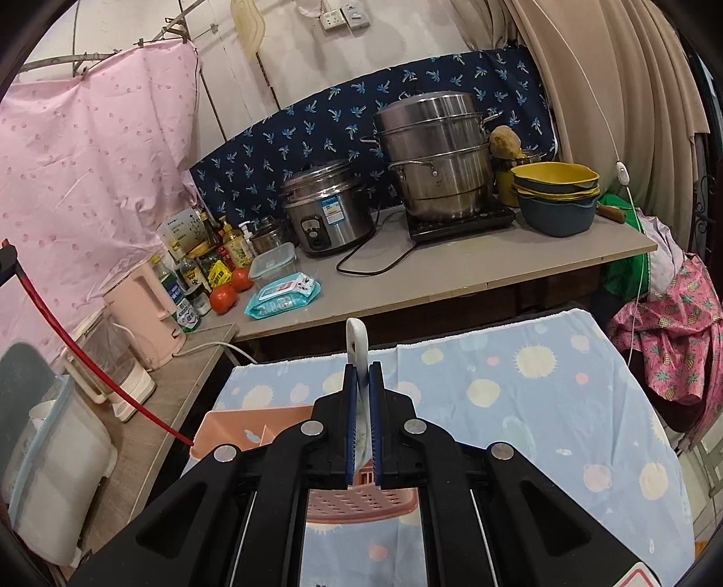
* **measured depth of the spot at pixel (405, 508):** 23.1 centimeters
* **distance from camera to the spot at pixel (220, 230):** 97.4 centimeters
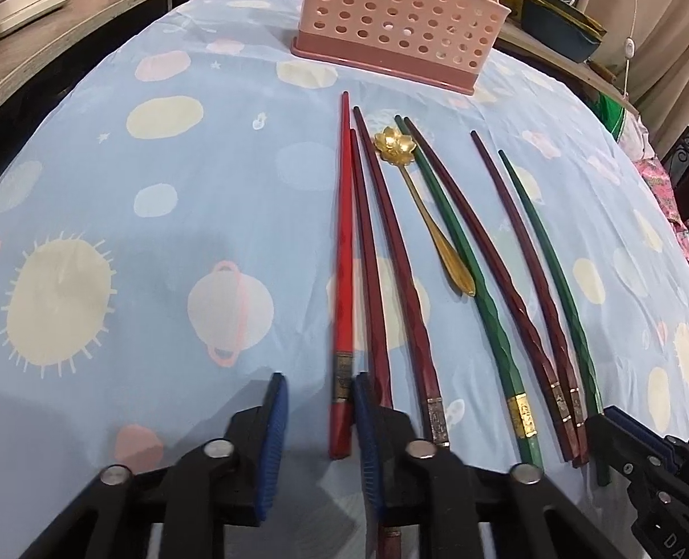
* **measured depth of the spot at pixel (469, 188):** 21.0 centimeters
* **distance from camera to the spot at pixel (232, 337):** 12.9 centimeters
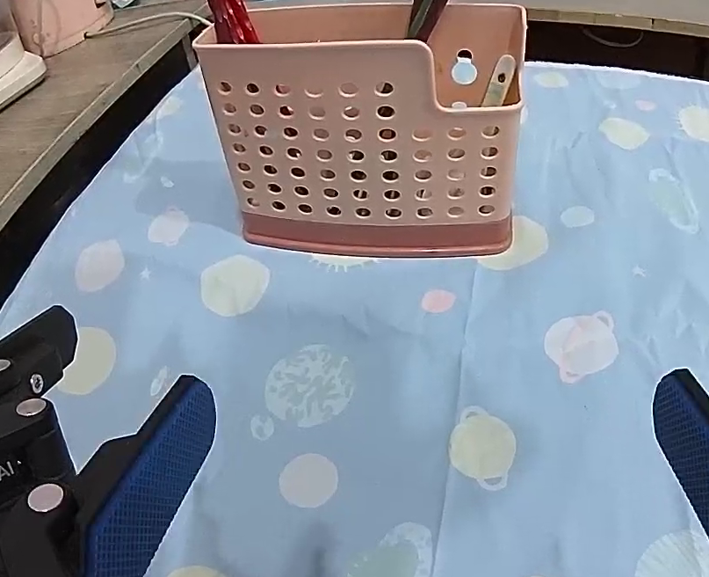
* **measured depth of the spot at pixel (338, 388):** 29.7 centimeters
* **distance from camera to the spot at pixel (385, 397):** 28.9 centimeters
